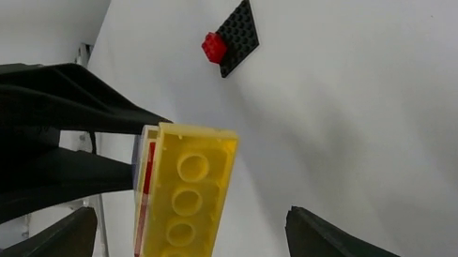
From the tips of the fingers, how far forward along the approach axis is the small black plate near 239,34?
roughly 20 cm
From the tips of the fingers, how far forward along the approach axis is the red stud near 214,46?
roughly 20 cm
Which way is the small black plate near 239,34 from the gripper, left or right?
right
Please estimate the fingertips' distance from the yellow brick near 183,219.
roughly 1 cm
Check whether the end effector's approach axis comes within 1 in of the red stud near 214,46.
no
